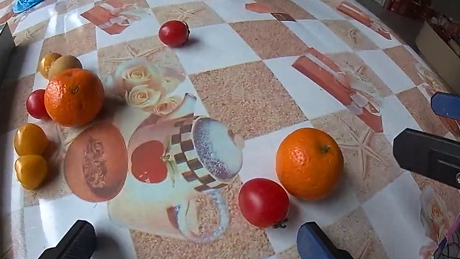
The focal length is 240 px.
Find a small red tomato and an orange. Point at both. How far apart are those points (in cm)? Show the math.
Small red tomato: pixel (263, 200), depth ≈ 10.1 cm
Orange: pixel (309, 159), depth ≈ 10.2 cm
Gap in the image plane ≈ 2.9 cm
Depth gap = 10.2 - 10.1 = 0.1 cm
Distance = √(gap in the image plane² + depth gap²) = √(2.9² + 0.1²) = 2.9 cm
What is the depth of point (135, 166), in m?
0.130
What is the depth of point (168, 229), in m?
0.113
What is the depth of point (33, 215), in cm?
11.2
